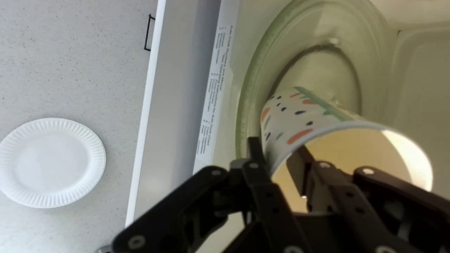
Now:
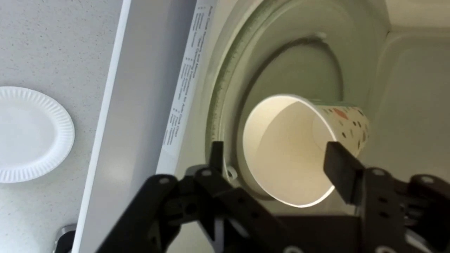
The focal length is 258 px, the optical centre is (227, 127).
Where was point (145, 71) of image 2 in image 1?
[176, 89]
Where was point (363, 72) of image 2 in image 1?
[379, 72]
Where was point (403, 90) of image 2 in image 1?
[422, 85]
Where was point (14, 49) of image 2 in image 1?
[50, 84]
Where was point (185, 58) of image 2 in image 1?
[211, 74]
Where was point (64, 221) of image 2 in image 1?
[100, 243]
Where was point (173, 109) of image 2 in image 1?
[204, 120]
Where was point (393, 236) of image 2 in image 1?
on the gripper
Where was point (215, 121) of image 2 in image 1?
[243, 128]
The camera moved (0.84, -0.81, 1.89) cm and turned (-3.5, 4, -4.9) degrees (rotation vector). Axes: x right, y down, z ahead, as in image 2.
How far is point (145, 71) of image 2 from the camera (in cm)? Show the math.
In image 1: (176, 89)
Lens distortion: small
Without the rotation = (176, 89) rotated by (3.5, -4, 4.9) degrees = (161, 67)
Shift in x = 161 − 145 = 16 px
Pixels from centre = 161 − 227 = -66 px
Depth = (focal length × move right − pixels from centre × move ahead) ÷ shift = (258 × 0.84 − (-66) × 1.89) ÷ 16 = (216.72 − (-124.74)) ÷ 16 = 341.46 ÷ 16 = 21.3 cm
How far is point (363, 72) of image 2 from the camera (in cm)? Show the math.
In image 1: (379, 72)
Lens distortion: small
Without the rotation = (379, 72) rotated by (3.5, -4, 4.9) degrees = (362, 70)
Shift in y = 70 − 72 = -2 px, too small to triangulate
Estimated depth ≈ 33.5 cm
